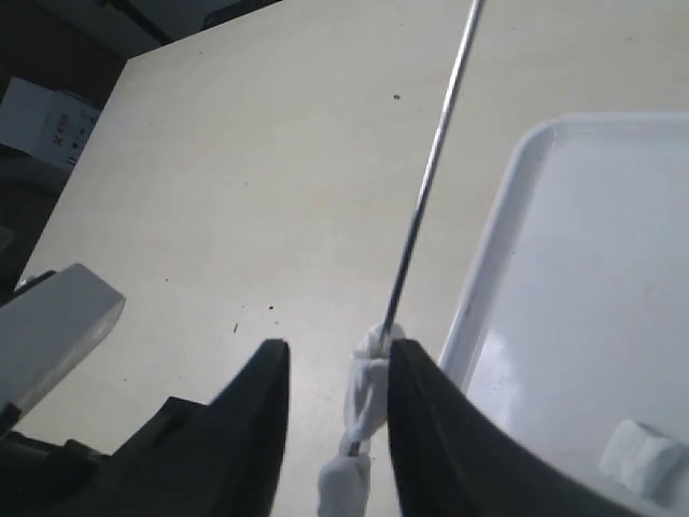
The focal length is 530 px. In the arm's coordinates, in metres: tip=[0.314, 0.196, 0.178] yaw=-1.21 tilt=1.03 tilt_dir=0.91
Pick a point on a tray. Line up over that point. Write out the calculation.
Tray: pixel (567, 345)
Spot straight below the gripper: (602, 448)
Error right in the image ≈ -0.008 m
Error up in the image ≈ 0.051 m
Image right, in the arm's axes = (cos(yaw), sin(yaw)) = (cos(-1.21), sin(-1.21)) = (0.353, -0.936)
Image up, in the arm's axes = (-sin(yaw), cos(yaw)) = (0.936, 0.353)
Move = error right * image right + error up * image up = -0.008 * (0.353, -0.936) + 0.051 * (0.936, 0.353) = (0.045, 0.025) m
Target = tip + move = (0.314, 0.196) + (0.045, 0.025) = (0.359, 0.221) m
Length of the move = sqrt(0.045^2 + 0.025^2) = 0.051 m
Lined up to begin with (within 0.02 m)? 0.051 >= 0.02, so no
